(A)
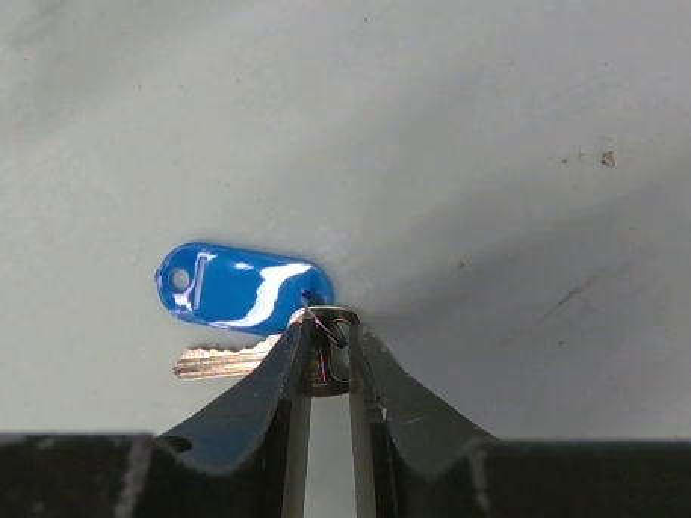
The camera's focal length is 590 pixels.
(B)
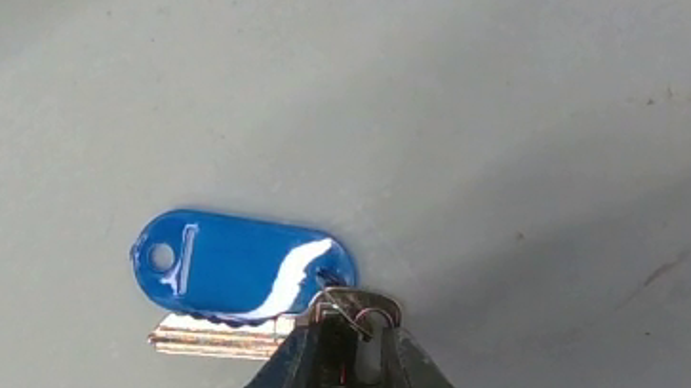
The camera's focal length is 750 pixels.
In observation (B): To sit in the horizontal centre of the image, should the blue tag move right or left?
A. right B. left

A

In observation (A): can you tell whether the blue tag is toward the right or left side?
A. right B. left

B

